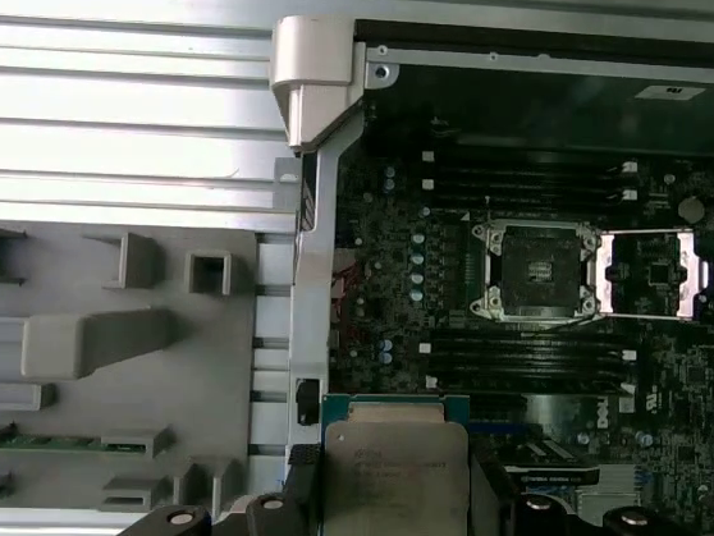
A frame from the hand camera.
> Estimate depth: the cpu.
~5.9 inches
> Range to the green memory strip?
~14.2 inches
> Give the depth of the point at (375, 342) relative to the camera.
~14.3 inches
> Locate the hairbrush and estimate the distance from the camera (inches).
I don't see any hairbrush in this image.
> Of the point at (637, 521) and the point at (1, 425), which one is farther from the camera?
The point at (1, 425)
